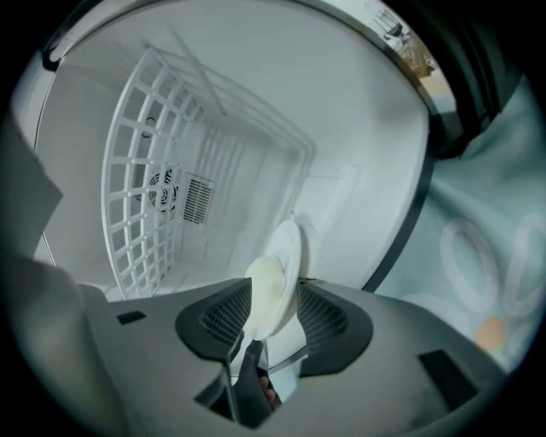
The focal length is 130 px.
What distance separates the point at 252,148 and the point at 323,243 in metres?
0.196

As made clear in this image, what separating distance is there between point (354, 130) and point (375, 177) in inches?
1.89

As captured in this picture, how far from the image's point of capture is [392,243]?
6.1cm

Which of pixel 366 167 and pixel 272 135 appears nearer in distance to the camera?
pixel 366 167

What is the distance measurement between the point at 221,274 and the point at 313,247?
25.6 centimetres

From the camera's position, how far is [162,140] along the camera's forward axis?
0.602 feet

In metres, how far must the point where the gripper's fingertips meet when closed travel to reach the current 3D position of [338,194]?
0.099

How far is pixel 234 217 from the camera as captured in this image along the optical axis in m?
0.248

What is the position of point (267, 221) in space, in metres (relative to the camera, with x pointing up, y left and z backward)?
(-0.010, 0.012, -0.254)

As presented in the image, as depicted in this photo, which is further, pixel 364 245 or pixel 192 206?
pixel 192 206

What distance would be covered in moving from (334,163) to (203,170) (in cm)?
21.8

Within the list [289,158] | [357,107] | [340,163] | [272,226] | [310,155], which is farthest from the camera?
[272,226]

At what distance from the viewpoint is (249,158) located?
0.217m

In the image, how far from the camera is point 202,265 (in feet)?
0.900

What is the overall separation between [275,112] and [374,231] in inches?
5.95

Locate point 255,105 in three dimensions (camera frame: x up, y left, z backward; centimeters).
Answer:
(12.7, 2.1, -12.0)

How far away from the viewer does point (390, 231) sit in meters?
0.060

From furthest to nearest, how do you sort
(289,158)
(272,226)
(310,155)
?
(272,226) → (289,158) → (310,155)

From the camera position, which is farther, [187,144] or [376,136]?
[187,144]

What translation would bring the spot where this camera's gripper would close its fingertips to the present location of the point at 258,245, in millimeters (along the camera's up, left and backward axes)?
(-8, 26, -163)

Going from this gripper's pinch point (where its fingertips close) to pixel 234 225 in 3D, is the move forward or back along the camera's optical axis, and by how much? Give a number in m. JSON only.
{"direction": "forward", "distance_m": 0.147}

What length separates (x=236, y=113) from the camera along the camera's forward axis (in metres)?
0.156

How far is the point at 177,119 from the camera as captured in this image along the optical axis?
119mm

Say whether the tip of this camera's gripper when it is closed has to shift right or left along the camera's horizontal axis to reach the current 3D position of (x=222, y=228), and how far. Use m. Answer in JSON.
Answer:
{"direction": "left", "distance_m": 0.098}

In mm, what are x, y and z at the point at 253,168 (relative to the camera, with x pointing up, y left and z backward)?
(87, 36, -223)

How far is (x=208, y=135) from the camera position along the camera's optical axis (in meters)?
0.196

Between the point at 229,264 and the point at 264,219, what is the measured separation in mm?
135
